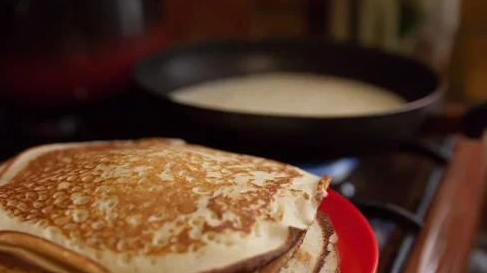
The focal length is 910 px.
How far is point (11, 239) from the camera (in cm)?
46.6
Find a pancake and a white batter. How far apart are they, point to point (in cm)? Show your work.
Pancake: pixel (143, 211), depth ≈ 48.0 cm
White batter: pixel (291, 96), depth ≈ 73.8 cm
Difference across the image ≈ 13.5 cm
Depth difference = 73.8 - 48.0 = 25.8 cm
Straight-line distance = √(difference across the image² + depth difference²) = √(13.5² + 25.8²) = 29.1 cm
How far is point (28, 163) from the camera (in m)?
0.566
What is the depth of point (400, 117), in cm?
62.3
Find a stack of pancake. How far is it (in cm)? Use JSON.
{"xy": [132, 247], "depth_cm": 46.0}
